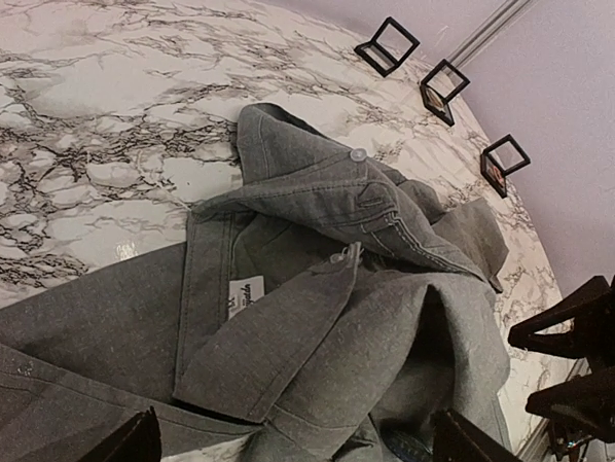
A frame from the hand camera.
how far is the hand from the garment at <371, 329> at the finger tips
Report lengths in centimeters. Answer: 5.4
